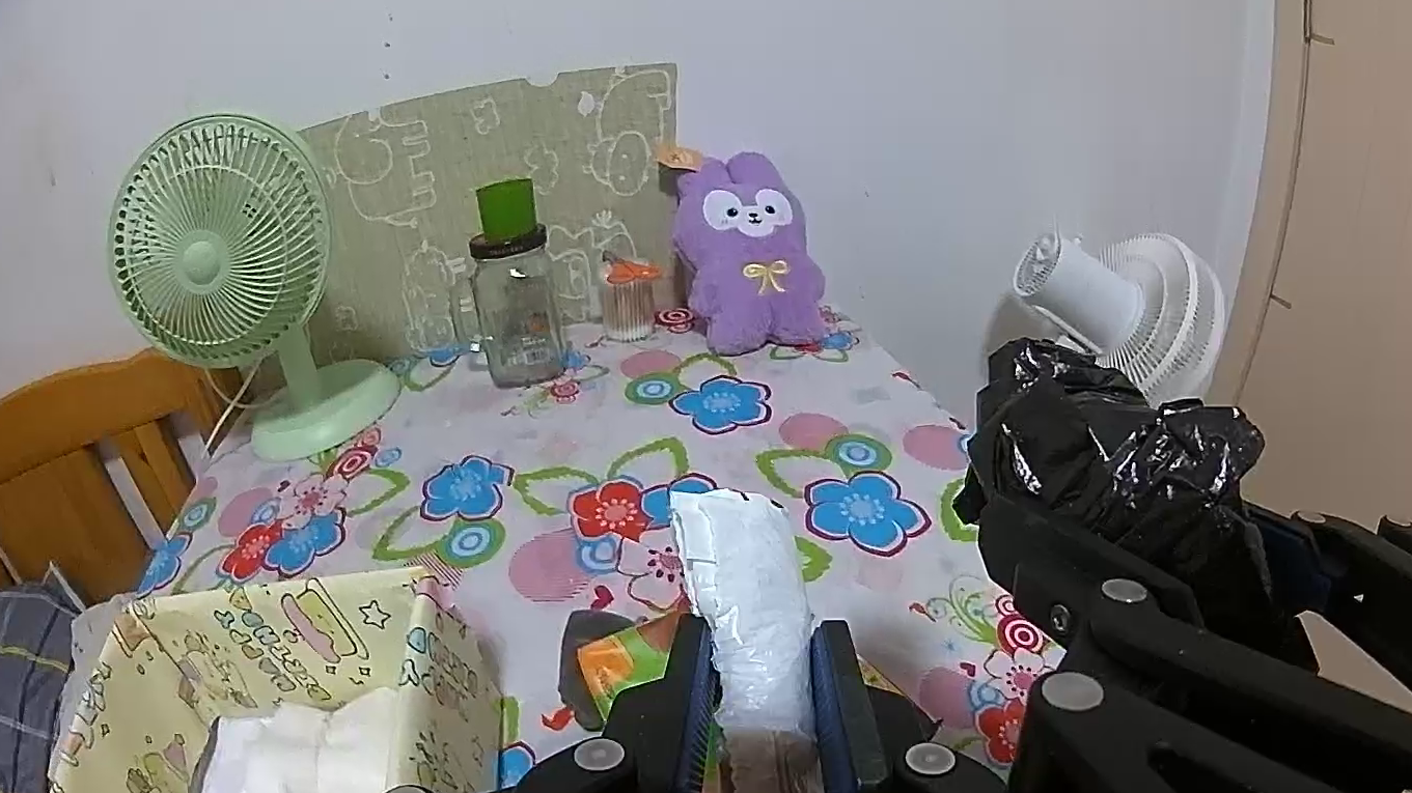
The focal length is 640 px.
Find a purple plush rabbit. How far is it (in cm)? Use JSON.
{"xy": [750, 254], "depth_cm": 58.9}
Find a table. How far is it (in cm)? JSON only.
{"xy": [646, 420], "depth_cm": 51.5}
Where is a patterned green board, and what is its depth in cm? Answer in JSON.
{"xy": [501, 161], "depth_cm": 57.3}
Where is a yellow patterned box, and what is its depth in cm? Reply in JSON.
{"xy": [258, 702], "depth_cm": 24.1}
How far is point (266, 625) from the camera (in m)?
0.23
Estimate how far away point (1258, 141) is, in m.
0.82
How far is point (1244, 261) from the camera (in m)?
0.91
